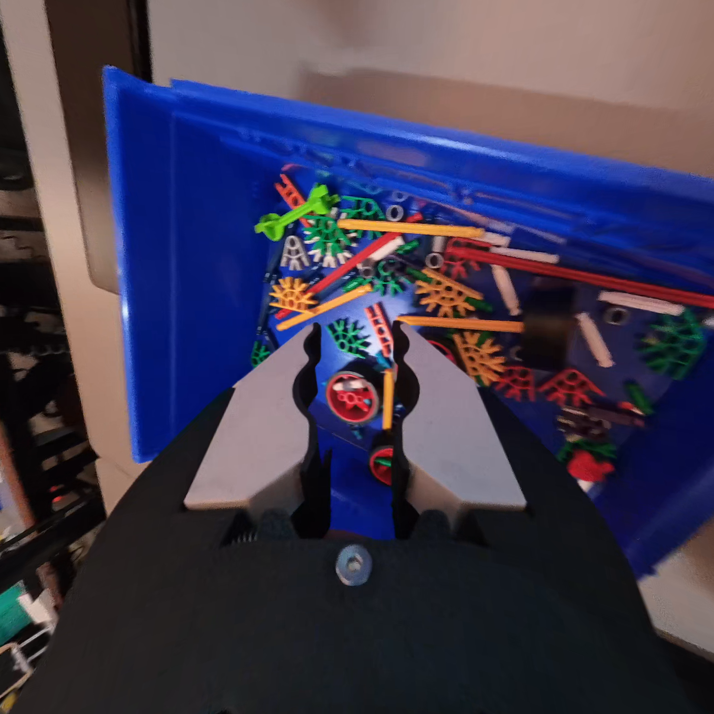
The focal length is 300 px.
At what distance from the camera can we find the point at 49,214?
318mm

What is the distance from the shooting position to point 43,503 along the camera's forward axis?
1.602 metres

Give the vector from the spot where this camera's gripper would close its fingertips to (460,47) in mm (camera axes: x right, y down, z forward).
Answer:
(53, -143, 2)

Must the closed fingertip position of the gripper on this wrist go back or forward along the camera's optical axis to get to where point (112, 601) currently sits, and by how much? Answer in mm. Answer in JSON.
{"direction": "back", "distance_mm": 103}

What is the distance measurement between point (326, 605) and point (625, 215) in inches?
4.89

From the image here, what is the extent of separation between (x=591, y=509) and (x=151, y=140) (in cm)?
20.7

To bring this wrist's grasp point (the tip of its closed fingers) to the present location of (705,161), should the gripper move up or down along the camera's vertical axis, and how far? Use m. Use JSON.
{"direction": "up", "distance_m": 0.072}

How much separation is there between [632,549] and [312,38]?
328mm

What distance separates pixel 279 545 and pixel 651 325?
0.644ft

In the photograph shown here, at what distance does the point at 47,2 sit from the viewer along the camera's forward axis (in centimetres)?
23.7

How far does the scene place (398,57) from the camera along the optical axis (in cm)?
16.4

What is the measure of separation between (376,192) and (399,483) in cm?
15.8

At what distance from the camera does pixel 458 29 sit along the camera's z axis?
0.497 feet

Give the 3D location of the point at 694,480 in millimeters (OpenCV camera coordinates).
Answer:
(147, 54, 131)

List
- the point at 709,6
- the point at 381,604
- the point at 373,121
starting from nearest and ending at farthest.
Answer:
the point at 381,604
the point at 373,121
the point at 709,6

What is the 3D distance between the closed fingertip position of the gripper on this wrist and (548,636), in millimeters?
125

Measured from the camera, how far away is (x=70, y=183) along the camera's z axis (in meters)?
0.292

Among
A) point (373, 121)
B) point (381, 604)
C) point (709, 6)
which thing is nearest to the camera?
point (381, 604)

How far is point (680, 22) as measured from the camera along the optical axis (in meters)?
0.125

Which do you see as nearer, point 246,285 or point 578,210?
point 578,210

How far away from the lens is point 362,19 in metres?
0.165

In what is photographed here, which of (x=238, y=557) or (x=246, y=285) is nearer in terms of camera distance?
(x=238, y=557)

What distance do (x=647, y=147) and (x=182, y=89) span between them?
0.201 m

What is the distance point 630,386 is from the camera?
16.3cm

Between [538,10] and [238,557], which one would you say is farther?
[538,10]

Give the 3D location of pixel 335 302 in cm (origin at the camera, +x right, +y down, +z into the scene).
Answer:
(-1.5, -3.9, 21.4)

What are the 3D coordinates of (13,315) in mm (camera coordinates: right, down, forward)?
(-1621, -194, 1413)
